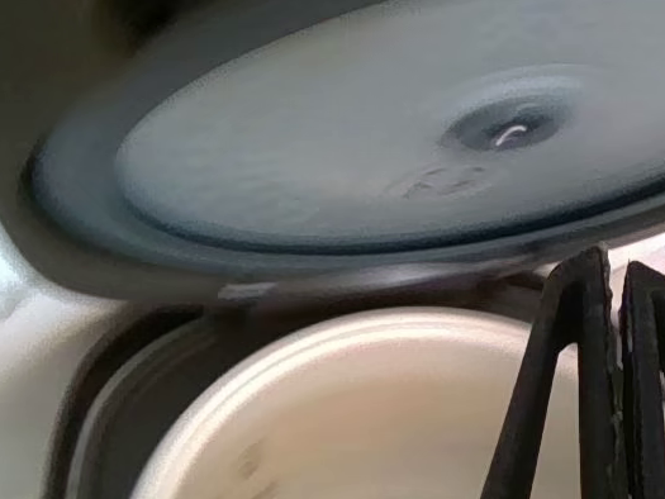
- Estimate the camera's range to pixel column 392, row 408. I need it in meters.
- Pixel column 392, row 408 is at a depth of 0.399 m.
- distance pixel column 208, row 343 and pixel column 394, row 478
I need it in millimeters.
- Going straight from pixel column 208, row 343 to pixel column 394, row 478 covers 114 mm.
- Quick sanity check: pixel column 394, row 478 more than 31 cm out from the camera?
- yep
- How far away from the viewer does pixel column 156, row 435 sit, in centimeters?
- From the viewpoint of this photo, pixel column 156, row 435 is 37.3 cm away.
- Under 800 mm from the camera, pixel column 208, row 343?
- yep
